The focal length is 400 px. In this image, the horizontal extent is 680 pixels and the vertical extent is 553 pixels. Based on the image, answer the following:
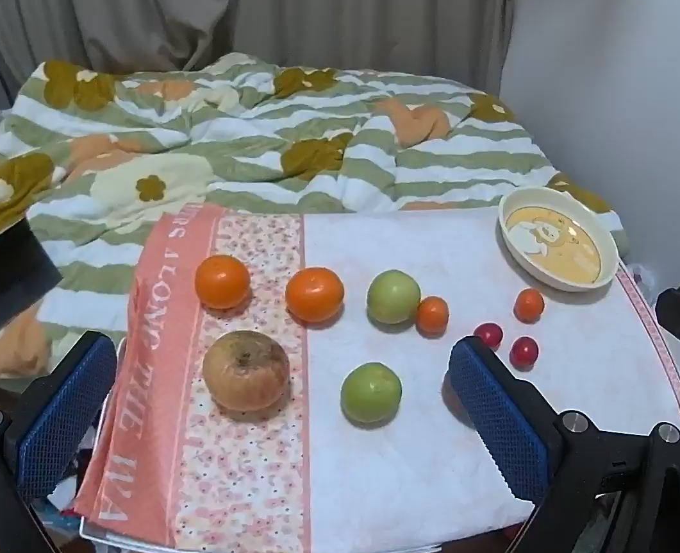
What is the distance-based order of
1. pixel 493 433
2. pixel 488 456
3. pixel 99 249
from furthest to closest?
pixel 99 249, pixel 488 456, pixel 493 433

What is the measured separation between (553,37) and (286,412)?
1.352m

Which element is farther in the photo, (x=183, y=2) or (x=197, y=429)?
(x=183, y=2)

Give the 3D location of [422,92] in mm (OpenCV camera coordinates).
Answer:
(294, -607, 1215)

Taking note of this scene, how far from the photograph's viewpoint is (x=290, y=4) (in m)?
1.206

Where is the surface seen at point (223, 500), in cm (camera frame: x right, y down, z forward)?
(-8.7, 18.8, 27.8)

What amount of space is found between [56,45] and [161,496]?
157.7 cm

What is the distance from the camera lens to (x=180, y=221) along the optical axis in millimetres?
478

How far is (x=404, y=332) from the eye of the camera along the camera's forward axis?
1.329 feet

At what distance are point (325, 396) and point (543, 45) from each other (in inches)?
52.90

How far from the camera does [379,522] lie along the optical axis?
10.95 inches

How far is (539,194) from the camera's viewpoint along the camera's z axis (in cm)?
54.5

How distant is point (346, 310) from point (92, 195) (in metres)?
0.642

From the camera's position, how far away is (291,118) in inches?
39.82

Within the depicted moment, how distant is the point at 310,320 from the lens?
1.280ft

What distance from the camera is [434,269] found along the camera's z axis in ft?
1.528

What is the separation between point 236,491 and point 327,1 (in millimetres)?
1499

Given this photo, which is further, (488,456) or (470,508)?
(488,456)

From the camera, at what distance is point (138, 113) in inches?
35.42

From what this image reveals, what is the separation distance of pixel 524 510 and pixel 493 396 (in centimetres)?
29.6

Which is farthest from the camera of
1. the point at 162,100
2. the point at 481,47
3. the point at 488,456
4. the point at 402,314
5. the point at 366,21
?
the point at 481,47

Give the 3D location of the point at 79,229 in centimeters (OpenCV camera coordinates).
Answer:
(-54.2, -8.5, 69.1)

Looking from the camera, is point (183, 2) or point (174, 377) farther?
point (183, 2)
